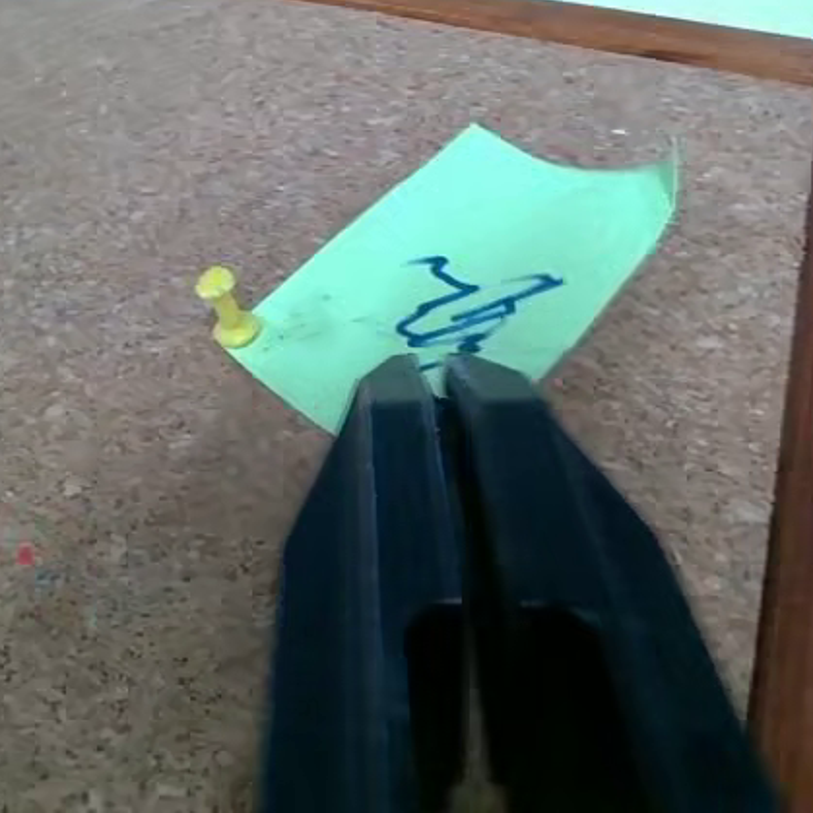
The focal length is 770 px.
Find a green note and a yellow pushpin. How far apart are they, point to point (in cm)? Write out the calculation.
Green note: pixel (497, 251), depth ≈ 14.3 cm
Yellow pushpin: pixel (235, 328), depth ≈ 13.0 cm
Difference in the image plane ≈ 4.9 cm
Depth difference = 14.3 − 13.0 = 1.3 cm
Straight-line distance = √(difference in the image plane² + depth difference²) = √(4.9² + 1.3²) = 5.1 cm
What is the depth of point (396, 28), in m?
0.20
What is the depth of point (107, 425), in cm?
12.0
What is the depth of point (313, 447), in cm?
11.6
